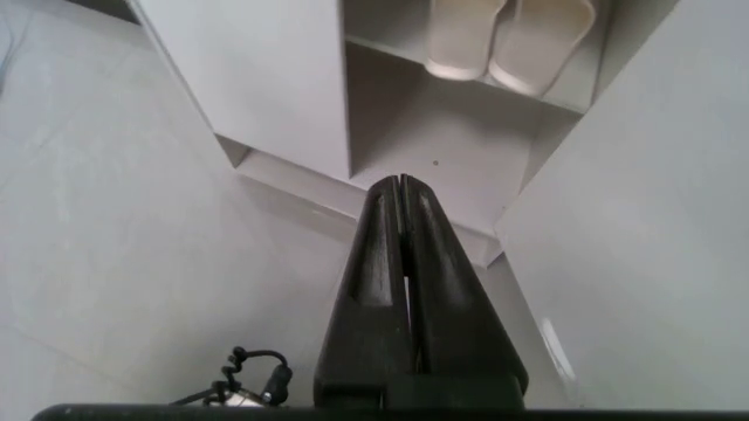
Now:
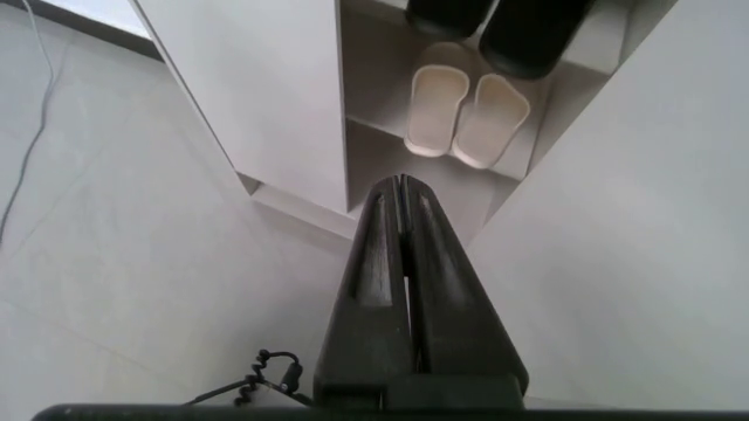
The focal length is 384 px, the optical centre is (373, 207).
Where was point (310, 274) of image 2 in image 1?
[307, 260]
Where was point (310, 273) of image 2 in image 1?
[307, 258]
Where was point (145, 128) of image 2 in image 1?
[117, 97]
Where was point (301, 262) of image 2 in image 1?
[295, 246]
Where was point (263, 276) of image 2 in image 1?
[251, 263]
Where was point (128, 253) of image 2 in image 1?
[92, 238]
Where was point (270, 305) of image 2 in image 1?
[259, 297]
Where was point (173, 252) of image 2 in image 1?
[145, 236]
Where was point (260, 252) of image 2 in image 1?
[247, 234]
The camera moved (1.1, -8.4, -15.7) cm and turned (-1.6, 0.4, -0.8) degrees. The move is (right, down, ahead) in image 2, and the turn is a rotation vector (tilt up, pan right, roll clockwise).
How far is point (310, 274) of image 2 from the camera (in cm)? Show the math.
In image 1: (307, 260)
Lens distortion: small
With the camera's turn undone = (307, 260) rotated by (1.6, -0.4, 0.8) degrees = (304, 248)
Shift in y = 248 - 274 = -26 px
Pixels from centre = 248 - 207 = 41 px
Depth = (focal length * move down - pixels from centre * move ahead) / shift = (384 * (-8.4) - 41 * (-15.7)) / (-26) = (-3225.6 - (-643.7)) / (-26) = -2581.9 / (-26) = 99.3 cm
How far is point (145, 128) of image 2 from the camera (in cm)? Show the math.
In image 1: (117, 97)
Lens distortion: small
With the camera's turn undone = (117, 97) rotated by (1.6, -0.4, 0.8) degrees = (113, 81)
Shift in y = 81 - 128 = -47 px
Pixels from centre = 81 - 207 = -126 px
Depth = (focal length * move down - pixels from centre * move ahead) / shift = (384 * (-8.4) - (-126) * (-15.7)) / (-47) = (-3225.6 - 1978.2) / (-47) = -5203.8 / (-47) = 110.7 cm
